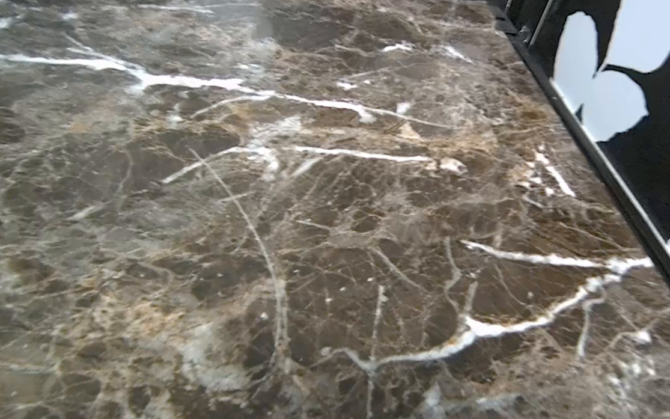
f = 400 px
**The surface at (288, 237) from the surface at (603, 72), distance?**
It's about 332 millimetres.

**The surface at (536, 242) from the surface at (574, 207), distance?**
It's about 46 millimetres.

**The surface at (471, 52) from the surface at (668, 223), distance?**
It's about 208 millimetres.

